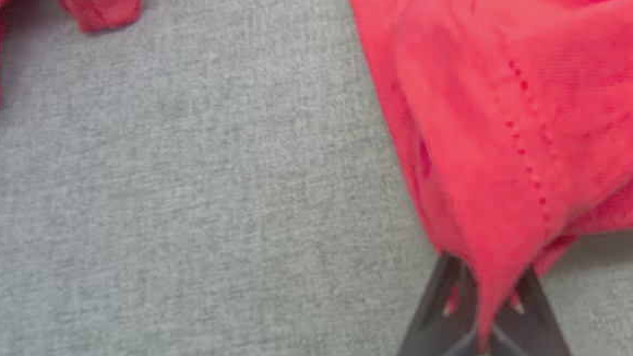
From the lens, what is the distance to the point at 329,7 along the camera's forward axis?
162mm

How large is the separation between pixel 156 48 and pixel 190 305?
0.264 ft

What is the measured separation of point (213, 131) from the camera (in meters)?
0.154

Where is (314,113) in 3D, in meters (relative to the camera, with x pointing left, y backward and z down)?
(0.000, -0.146, -0.017)

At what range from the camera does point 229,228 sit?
140 millimetres

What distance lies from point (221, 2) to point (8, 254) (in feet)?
0.295

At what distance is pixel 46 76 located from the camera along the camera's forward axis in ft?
0.608

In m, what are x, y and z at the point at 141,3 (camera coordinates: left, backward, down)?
(0.052, -0.188, -0.053)

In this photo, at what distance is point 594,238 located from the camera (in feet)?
0.355

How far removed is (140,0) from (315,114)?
0.236ft

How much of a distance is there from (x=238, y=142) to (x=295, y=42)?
1.33 inches

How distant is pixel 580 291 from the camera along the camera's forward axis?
0.347ft

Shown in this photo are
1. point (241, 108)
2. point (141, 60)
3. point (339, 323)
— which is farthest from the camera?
point (141, 60)

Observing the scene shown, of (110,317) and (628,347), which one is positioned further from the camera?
(110,317)

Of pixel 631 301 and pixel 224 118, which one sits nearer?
pixel 631 301

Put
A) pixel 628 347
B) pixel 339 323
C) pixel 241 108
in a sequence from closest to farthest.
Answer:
pixel 628 347 → pixel 339 323 → pixel 241 108

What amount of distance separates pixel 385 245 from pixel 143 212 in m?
0.064

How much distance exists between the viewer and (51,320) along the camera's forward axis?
5.72 inches

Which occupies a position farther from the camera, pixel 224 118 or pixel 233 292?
pixel 224 118

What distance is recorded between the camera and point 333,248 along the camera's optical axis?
0.128m

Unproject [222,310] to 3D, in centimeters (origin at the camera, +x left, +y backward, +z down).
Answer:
(2.1, -13.2, 3.1)

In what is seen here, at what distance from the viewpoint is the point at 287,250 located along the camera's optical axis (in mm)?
132

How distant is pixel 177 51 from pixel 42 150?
0.149 ft
